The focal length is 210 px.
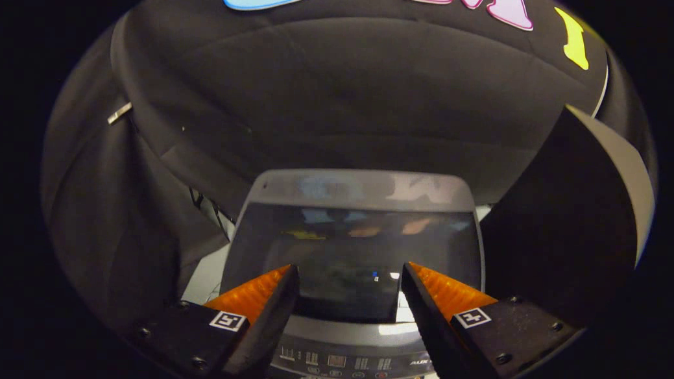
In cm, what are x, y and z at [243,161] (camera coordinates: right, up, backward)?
(-33.7, 11.4, -70.7)

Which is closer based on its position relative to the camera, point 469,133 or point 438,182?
point 438,182

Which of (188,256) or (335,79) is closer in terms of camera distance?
(335,79)

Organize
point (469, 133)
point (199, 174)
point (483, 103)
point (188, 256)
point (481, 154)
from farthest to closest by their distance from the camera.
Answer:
point (188, 256)
point (199, 174)
point (481, 154)
point (469, 133)
point (483, 103)

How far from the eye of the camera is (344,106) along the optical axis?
0.50 metres

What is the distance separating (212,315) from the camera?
0.07 metres

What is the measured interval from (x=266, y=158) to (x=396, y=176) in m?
0.52

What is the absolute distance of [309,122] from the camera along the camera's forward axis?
55.2 cm

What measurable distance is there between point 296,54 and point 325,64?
3.02 inches

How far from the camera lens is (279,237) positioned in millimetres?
289

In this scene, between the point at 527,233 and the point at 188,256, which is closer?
the point at 527,233

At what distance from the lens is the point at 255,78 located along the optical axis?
44.2 centimetres

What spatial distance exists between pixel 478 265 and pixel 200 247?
3.939 ft

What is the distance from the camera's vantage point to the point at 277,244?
286 millimetres

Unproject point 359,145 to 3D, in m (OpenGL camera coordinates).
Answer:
(0.065, 0.148, -0.603)

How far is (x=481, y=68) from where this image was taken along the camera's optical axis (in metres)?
0.34

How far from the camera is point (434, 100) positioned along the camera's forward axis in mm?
445

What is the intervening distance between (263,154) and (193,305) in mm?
652

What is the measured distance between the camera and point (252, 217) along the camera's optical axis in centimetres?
29.8

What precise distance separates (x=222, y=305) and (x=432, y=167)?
0.69 meters

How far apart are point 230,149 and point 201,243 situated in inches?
25.55

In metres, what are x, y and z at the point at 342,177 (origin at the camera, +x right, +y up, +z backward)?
(0.007, 0.020, -0.301)

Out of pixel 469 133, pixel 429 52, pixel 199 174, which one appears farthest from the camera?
pixel 199 174
